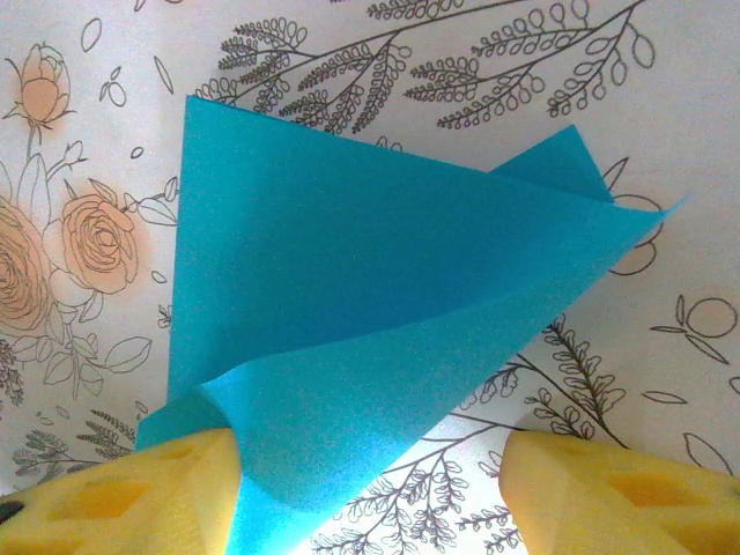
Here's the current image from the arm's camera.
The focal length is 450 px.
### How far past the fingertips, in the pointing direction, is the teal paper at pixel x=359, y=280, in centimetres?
0.9

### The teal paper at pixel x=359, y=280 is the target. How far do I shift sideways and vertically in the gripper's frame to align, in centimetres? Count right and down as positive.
[-0.4, -3.4]

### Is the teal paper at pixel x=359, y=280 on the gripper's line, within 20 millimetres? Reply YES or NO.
NO.

